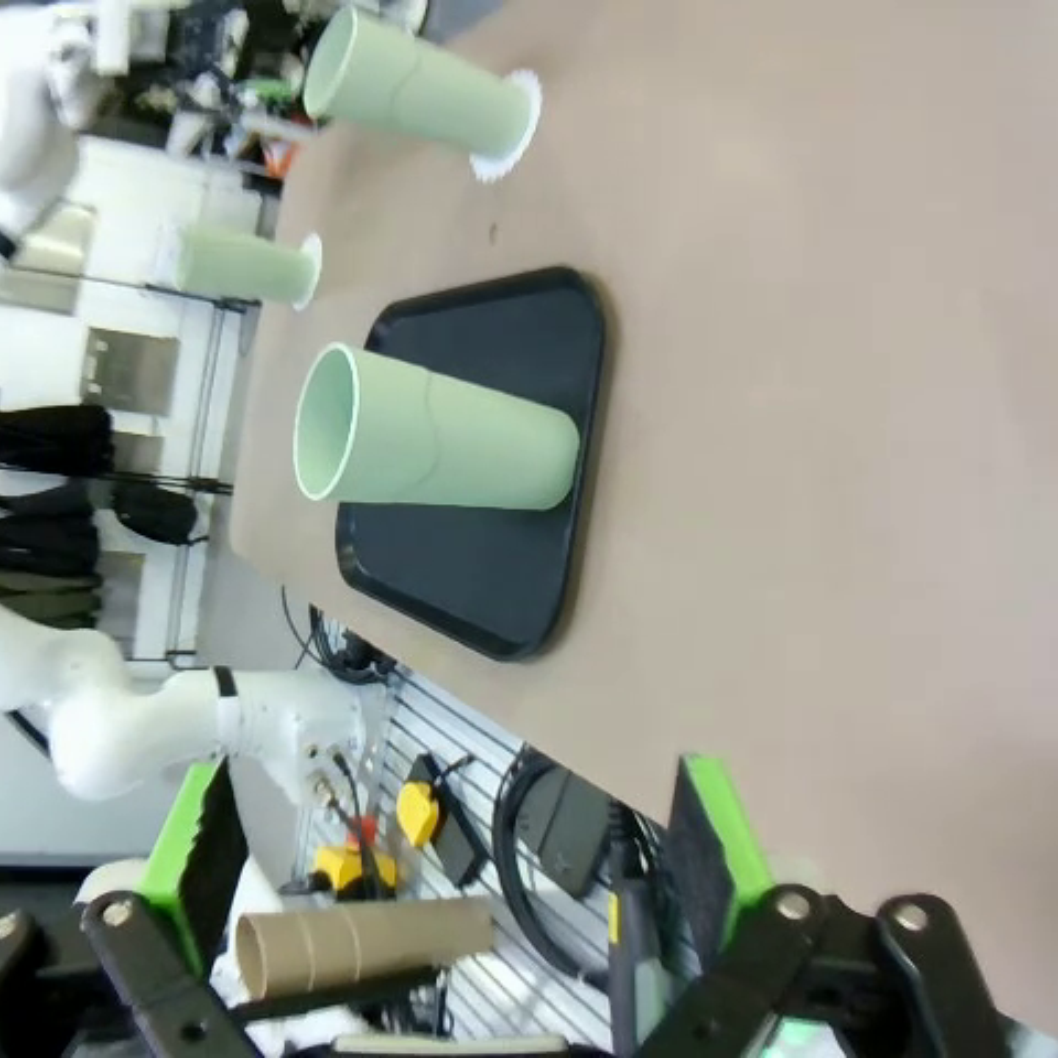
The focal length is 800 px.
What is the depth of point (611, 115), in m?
0.475
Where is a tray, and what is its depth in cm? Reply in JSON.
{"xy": [479, 574], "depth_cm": 56.9}
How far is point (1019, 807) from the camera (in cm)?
23.8
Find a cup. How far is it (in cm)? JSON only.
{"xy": [391, 430], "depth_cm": 40.6}
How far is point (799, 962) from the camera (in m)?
0.082
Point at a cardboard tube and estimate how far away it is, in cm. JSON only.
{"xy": [292, 953], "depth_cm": 63.7}
